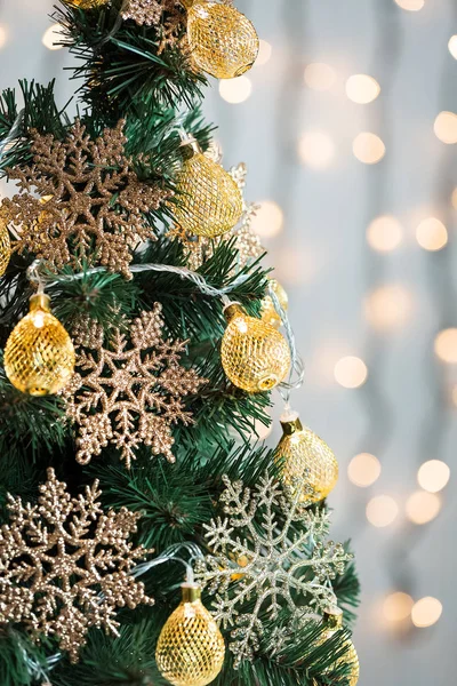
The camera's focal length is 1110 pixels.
What gripper opening do I need for the silver glitter snowflake located at (267, 561)? (in centimeters) Format: JSON

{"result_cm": 10.1}

Before I go further, how long is the gold light bulb ornament located at (206, 194)? (in centimeters) Format: JSON

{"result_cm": 5.8}

Width across the gold light bulb ornament located at (206, 194), please. (in centimeters) Format: JSON

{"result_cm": 3.8}

What size is the gold snowflake ornament located at (129, 390) along its longest edge? (in centimeters) Format: JSON

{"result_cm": 9.4}

What's the camera depth reading for the gold snowflake ornament located at (129, 390)? (in centimeters) Format: JSON

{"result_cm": 59.7}

how far the gold snowflake ornament located at (129, 390) from the silver glitter snowflake located at (267, 561)
(in centimeters) Format: JSON

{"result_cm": 12.5}

